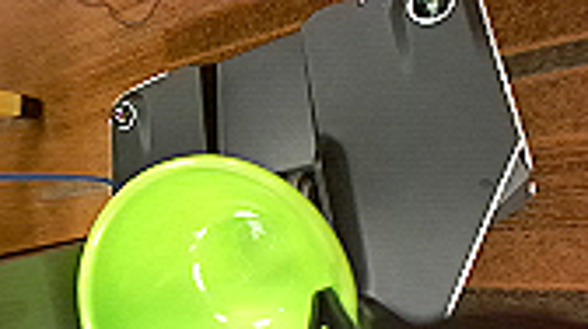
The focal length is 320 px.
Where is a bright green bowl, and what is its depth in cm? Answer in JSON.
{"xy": [211, 250], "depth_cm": 16.0}
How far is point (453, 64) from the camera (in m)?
0.38
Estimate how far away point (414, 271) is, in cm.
36.1
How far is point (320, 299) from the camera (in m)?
0.12
